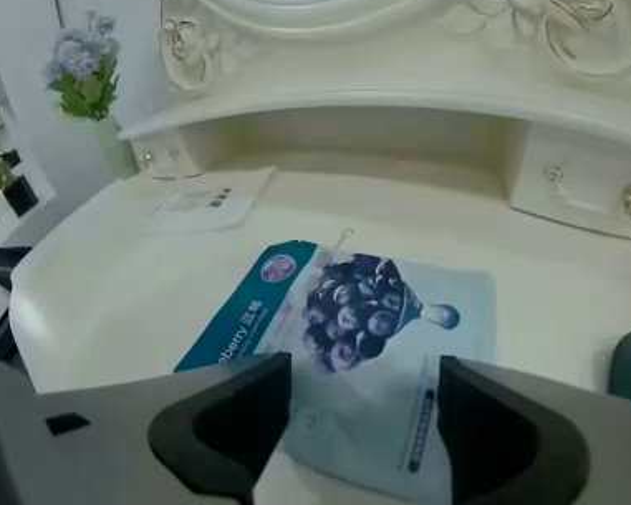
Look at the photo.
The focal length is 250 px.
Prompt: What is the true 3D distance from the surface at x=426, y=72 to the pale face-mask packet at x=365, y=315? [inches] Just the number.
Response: 9.7

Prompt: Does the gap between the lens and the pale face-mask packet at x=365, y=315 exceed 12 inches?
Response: no

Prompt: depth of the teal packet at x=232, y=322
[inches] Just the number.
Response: 5.9

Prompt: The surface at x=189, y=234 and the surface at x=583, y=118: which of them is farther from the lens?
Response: surface at x=189, y=234

